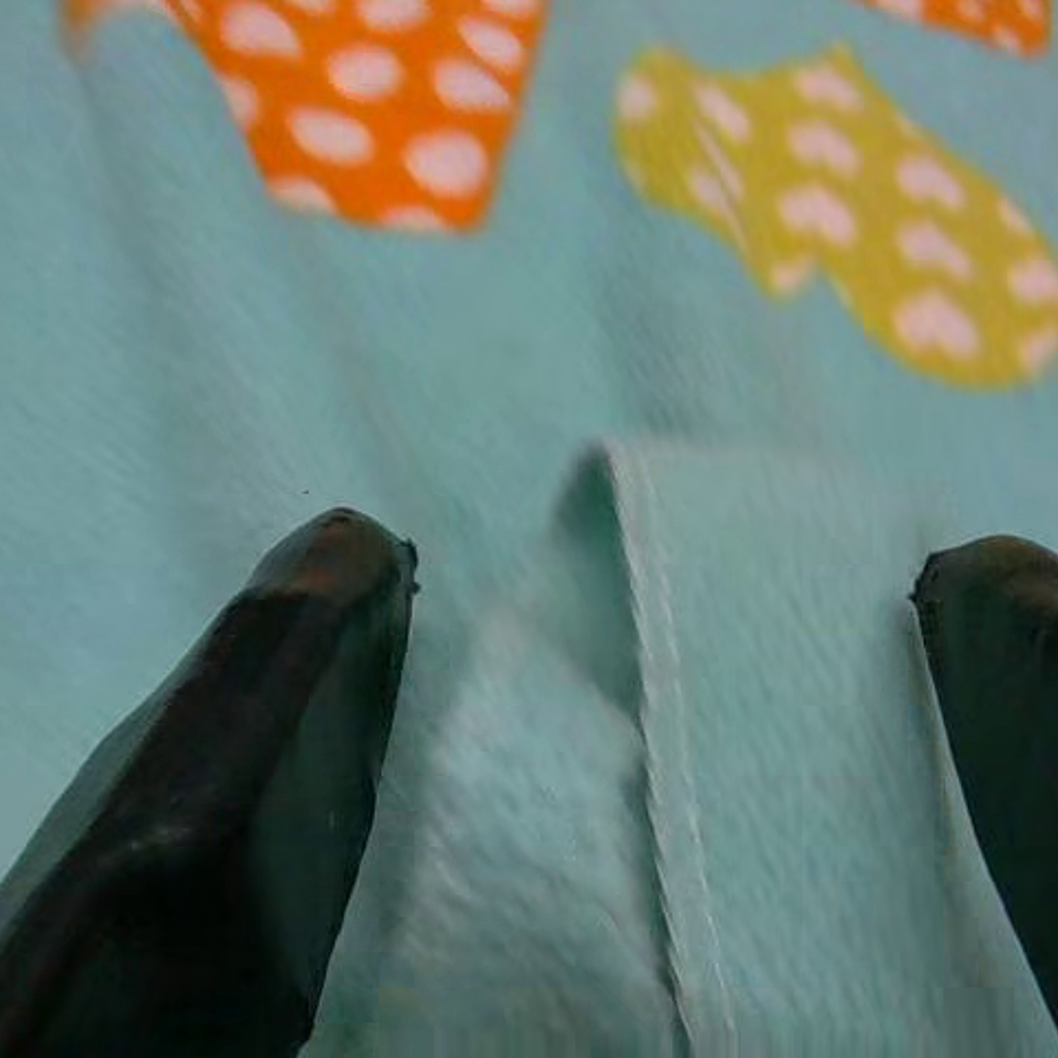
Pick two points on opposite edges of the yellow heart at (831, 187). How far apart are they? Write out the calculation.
Physical size ≈ 12.3 cm
Edge pixels: (657, 51), (1050, 360)
Apparent size = √((1050 − 657)² + (360 − 51)²) = 500 px
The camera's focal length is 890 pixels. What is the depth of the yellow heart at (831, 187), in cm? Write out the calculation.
Depth = focal length × physical size ÷ apparent size = 890 × 12.3 ÷ 500 = 21.9 cm
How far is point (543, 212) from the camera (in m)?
0.183
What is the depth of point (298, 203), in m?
0.167
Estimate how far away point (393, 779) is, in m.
0.085
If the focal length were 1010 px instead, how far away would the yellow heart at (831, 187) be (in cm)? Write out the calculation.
Depth = focal length × physical size ÷ apparent size = 1010 × 12.3 ÷ 500 = 24.8 cm
